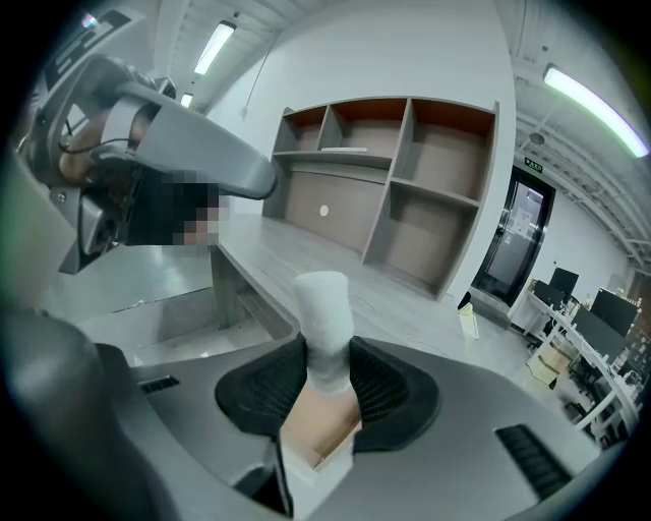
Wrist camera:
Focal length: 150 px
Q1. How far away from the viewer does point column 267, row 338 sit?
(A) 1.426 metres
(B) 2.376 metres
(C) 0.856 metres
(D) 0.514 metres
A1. C

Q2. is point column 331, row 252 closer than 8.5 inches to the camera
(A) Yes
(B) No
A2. B

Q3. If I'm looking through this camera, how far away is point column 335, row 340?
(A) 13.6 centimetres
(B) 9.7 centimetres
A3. B

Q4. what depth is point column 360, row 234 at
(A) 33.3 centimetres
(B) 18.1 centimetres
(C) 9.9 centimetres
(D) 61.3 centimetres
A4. D

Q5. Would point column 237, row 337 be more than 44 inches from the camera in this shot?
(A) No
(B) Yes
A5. A

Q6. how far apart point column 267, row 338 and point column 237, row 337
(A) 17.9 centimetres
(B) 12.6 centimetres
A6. A

